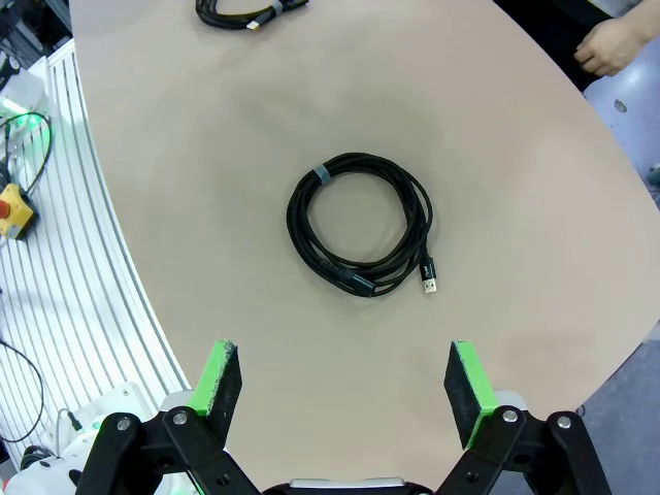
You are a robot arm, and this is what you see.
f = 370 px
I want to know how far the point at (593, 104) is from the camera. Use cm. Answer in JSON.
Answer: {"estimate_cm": 135.1}
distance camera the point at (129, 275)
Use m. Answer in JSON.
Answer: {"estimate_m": 0.531}
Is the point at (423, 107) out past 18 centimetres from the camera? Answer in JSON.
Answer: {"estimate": true}
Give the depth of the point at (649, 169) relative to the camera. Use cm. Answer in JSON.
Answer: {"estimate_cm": 127.7}
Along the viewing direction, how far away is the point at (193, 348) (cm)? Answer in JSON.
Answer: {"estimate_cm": 35.7}
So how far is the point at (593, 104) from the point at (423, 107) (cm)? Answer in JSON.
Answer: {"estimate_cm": 158.7}
